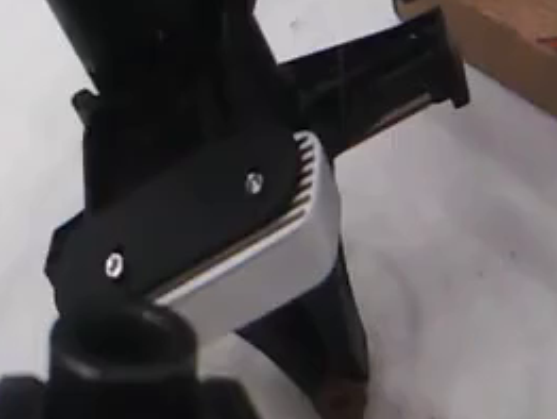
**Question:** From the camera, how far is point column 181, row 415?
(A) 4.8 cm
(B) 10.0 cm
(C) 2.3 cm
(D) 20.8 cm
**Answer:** (B) 10.0 cm

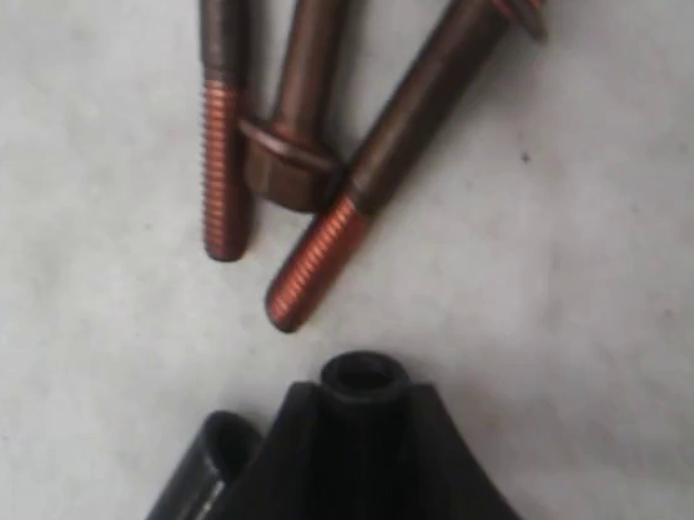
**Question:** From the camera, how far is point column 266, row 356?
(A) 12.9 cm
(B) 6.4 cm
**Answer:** (A) 12.9 cm

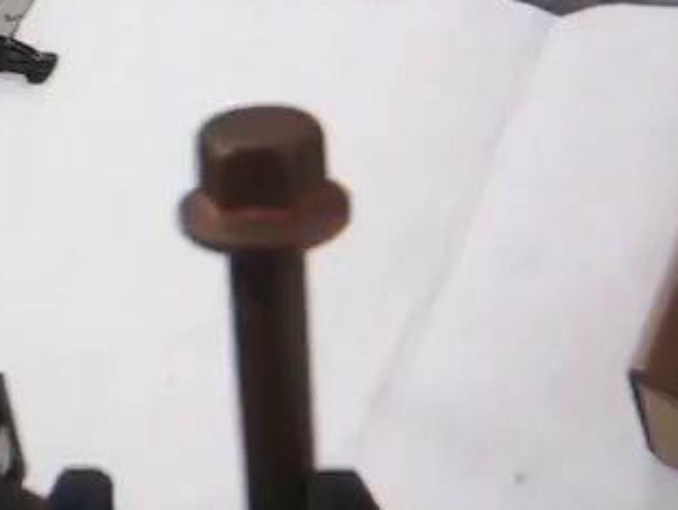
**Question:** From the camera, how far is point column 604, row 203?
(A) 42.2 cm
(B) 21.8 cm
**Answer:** (A) 42.2 cm

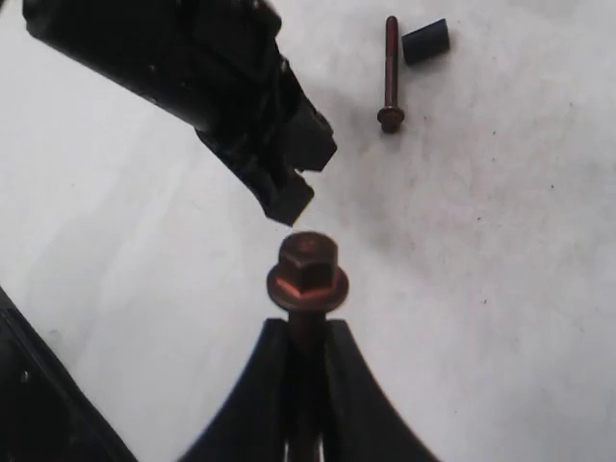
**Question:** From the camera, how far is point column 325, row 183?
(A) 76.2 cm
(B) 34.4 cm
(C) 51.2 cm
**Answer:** (B) 34.4 cm

